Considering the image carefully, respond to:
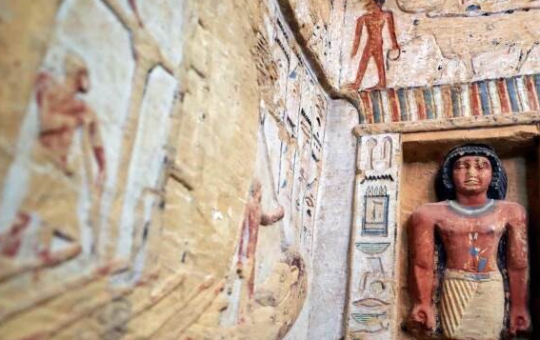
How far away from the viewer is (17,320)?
4.37 ft

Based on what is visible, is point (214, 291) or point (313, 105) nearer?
point (214, 291)

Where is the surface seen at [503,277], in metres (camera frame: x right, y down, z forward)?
(1.48, 0.68, 3.10)

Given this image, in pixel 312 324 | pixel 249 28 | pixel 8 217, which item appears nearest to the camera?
pixel 8 217

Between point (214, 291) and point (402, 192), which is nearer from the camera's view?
point (214, 291)

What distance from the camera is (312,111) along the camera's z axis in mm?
3618

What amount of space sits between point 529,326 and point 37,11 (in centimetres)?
293

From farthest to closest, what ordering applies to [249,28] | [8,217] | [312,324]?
[312,324], [249,28], [8,217]

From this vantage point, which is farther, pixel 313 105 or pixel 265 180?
pixel 313 105

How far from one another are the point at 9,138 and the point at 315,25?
283 centimetres

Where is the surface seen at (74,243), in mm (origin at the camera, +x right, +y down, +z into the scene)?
(-559, 217, 1552)

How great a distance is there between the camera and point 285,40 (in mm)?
3236

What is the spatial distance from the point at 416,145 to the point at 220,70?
1.79 metres

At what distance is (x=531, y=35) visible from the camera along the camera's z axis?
3.65 metres

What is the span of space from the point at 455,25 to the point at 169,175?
9.41ft

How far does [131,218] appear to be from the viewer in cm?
178

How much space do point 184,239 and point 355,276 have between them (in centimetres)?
159

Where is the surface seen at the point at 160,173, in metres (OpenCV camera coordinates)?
(-0.39, 0.02, 1.94)

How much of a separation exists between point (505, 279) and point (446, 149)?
1025mm

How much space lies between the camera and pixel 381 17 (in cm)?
419

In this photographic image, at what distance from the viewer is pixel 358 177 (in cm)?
359

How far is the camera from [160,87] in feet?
6.56

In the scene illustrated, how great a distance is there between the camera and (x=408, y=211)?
3.61 metres
